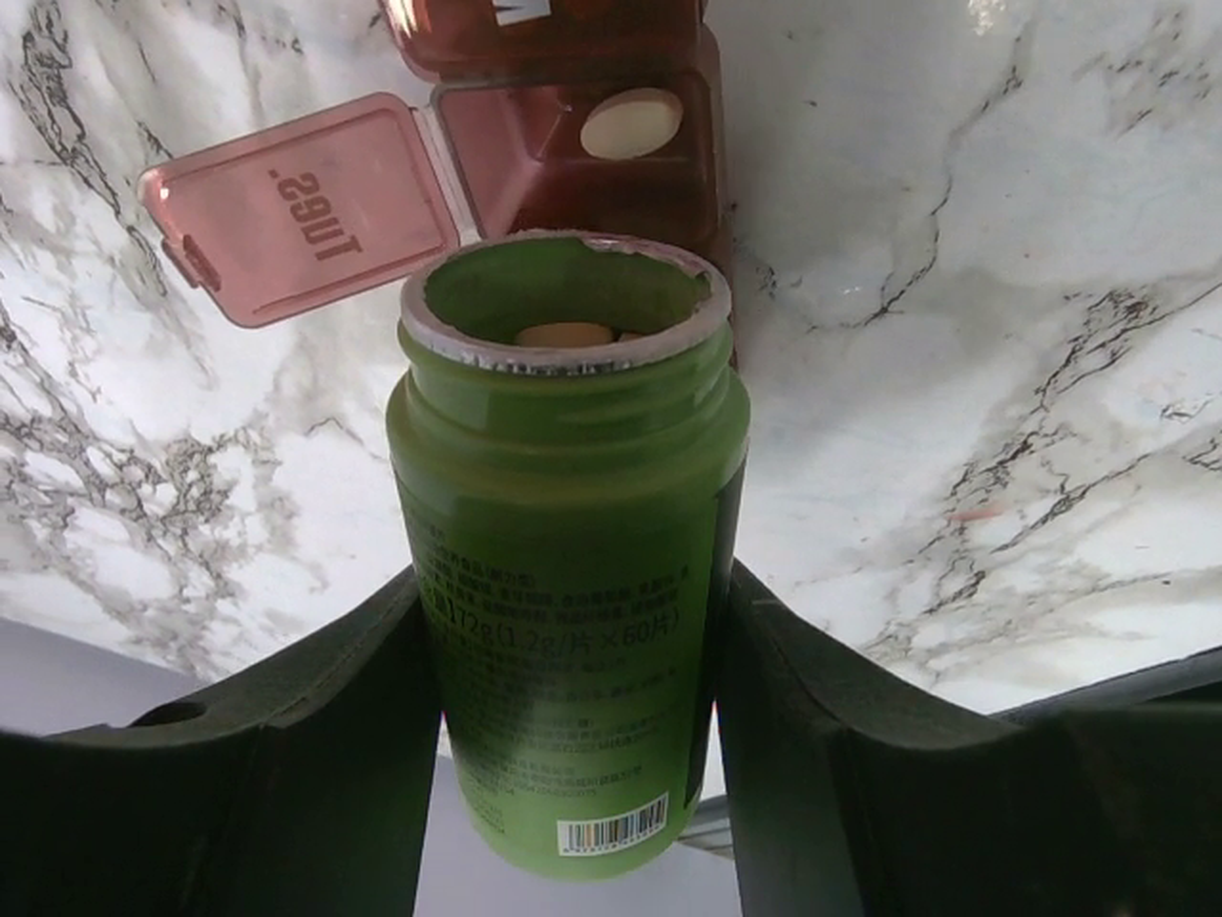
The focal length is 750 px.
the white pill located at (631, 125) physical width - 1cm
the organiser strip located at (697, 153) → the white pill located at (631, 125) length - 1cm
